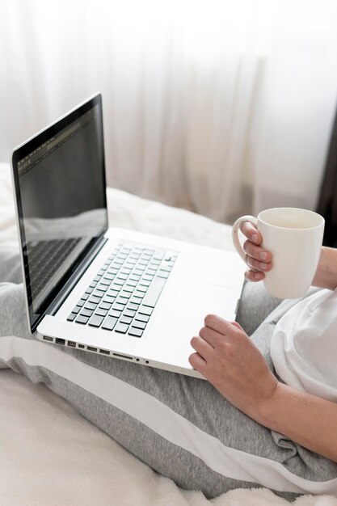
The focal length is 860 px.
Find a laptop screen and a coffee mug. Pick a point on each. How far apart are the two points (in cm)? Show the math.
Laptop screen: at (60, 200), depth ≈ 114.1 cm
Coffee mug: at (287, 248), depth ≈ 98.7 cm
Difference in the image plane ≈ 28.7 cm
Depth difference = 114.1 - 98.7 = 15.4 cm
Distance = √(difference in the image plane² + depth difference²) = √(28.7² + 15.4²) = 32.6 cm
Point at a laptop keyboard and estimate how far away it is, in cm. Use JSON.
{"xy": [125, 289], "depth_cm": 116.2}
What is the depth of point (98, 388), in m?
1.057
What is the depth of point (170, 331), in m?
1.094
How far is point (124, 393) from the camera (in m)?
1.048
